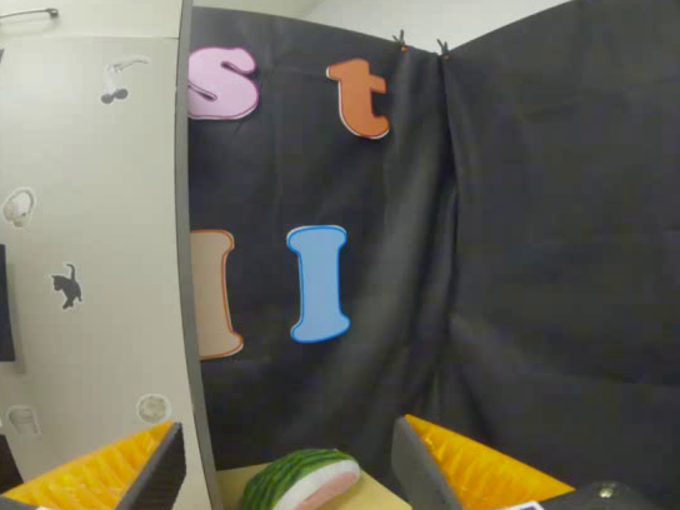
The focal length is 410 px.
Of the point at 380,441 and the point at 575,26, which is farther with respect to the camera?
the point at 380,441

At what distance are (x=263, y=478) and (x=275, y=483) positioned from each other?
41 millimetres

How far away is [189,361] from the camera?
464 mm

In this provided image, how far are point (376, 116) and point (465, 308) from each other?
66.7 cm

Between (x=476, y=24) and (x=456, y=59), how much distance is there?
0.171 m

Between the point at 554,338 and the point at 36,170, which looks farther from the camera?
the point at 554,338

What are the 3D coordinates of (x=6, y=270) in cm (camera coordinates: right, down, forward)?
(-39.2, 1.9, 35.3)

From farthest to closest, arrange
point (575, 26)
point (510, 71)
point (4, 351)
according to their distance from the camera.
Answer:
1. point (510, 71)
2. point (575, 26)
3. point (4, 351)

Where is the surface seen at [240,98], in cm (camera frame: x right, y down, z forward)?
(-22.6, -42.7, 86.4)

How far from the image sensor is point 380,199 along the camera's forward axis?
1.060 m

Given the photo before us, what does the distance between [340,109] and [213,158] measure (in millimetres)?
382

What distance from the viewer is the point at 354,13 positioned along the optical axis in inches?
63.82

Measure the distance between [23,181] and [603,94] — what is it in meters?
1.132

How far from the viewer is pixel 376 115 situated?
3.467 ft

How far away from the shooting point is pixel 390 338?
105.5 centimetres

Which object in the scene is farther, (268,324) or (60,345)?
(268,324)

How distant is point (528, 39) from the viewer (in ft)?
2.886

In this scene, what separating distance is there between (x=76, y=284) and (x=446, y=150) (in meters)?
1.063

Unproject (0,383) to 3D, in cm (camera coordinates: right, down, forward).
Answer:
(-41.0, 18.1, 33.4)

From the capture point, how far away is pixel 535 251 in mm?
943

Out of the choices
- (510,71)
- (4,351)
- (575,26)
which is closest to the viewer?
(4,351)

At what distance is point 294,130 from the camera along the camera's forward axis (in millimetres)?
938

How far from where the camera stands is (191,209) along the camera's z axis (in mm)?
822
